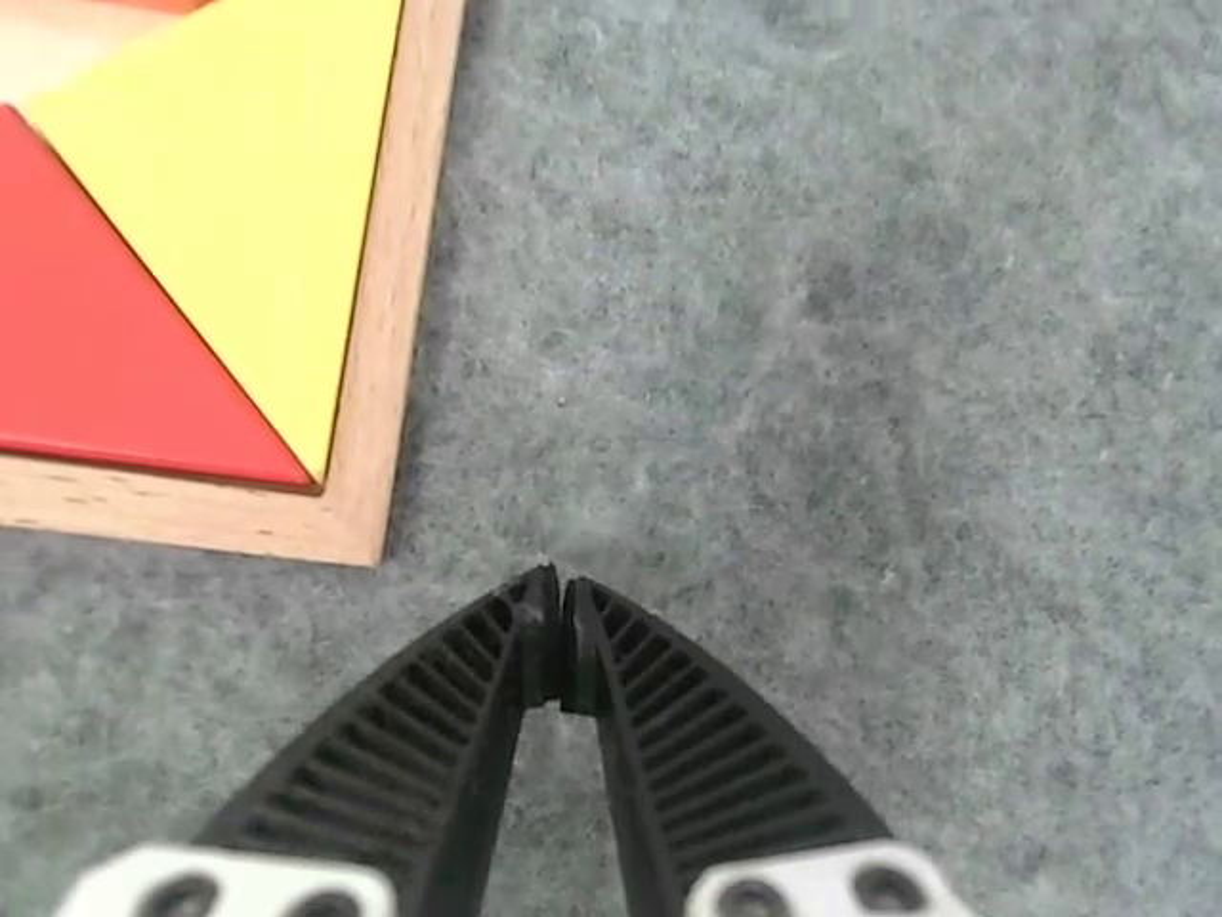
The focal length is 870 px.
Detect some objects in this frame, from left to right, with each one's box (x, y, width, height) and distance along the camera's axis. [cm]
red triangle block: [0, 107, 311, 378]; 13.1 cm
wooden puzzle tray: [0, 0, 464, 565]; 13.7 cm
yellow triangle block: [23, 0, 378, 480]; 14.0 cm

